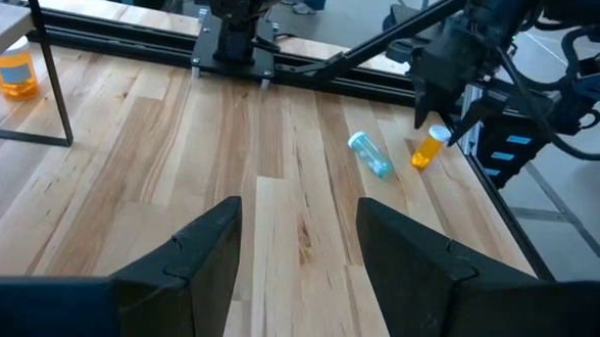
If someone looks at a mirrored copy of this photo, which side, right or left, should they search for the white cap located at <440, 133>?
left
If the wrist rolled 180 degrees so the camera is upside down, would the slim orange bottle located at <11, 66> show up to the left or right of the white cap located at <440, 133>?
right
